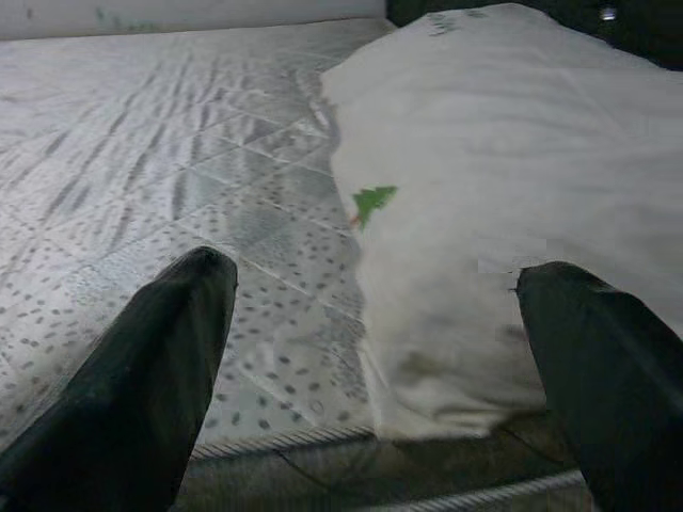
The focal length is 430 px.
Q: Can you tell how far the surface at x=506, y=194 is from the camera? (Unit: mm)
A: 265
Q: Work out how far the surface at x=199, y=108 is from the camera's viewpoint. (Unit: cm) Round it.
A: 78
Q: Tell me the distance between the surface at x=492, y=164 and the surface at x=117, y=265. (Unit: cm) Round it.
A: 36
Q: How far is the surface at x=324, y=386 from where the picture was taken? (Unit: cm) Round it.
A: 32
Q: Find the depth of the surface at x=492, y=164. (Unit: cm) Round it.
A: 28
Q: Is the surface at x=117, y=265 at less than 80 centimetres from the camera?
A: Yes
